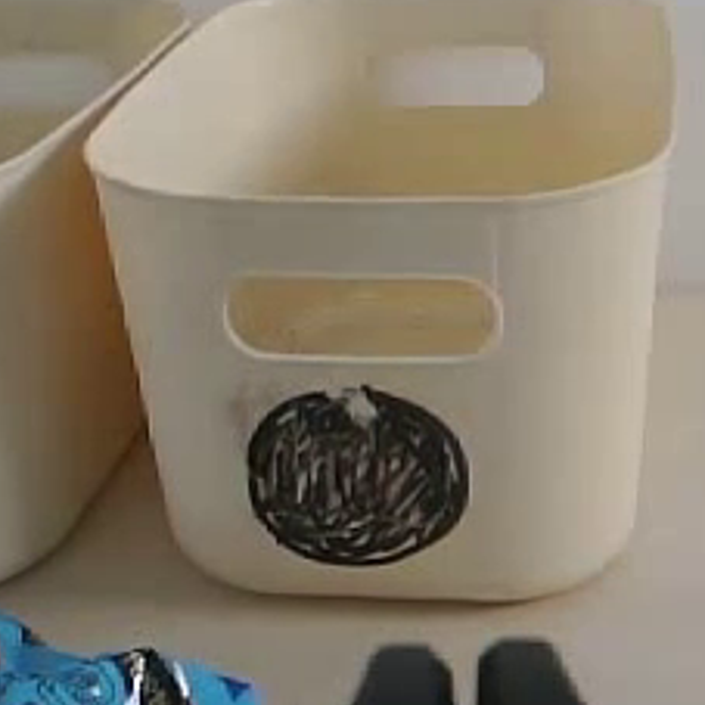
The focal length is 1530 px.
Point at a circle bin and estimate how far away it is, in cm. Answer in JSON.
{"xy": [330, 442], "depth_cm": 45.6}
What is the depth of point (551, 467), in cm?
46.0
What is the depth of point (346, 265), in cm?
42.2
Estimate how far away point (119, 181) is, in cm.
42.8
